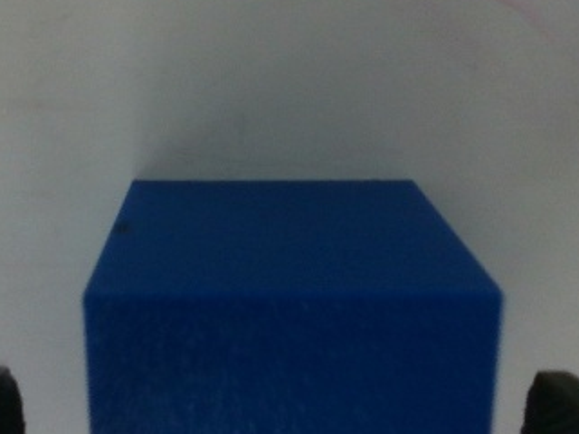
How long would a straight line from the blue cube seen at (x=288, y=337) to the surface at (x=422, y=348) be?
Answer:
1.6cm
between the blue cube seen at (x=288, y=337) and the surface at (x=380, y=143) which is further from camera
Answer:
the surface at (x=380, y=143)
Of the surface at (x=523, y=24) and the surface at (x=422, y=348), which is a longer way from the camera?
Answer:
the surface at (x=523, y=24)
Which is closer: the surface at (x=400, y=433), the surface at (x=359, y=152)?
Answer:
the surface at (x=400, y=433)
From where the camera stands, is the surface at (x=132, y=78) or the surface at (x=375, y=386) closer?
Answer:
the surface at (x=375, y=386)
